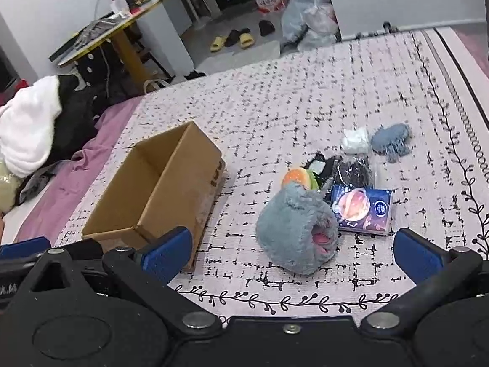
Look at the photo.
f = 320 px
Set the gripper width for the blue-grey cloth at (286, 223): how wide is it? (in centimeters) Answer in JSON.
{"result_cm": 8.4}
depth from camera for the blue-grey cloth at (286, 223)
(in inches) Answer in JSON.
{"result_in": 12.5}
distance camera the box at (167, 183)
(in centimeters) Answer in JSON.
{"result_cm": 36.3}
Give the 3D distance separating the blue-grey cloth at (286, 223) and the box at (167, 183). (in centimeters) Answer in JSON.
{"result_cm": 15.8}
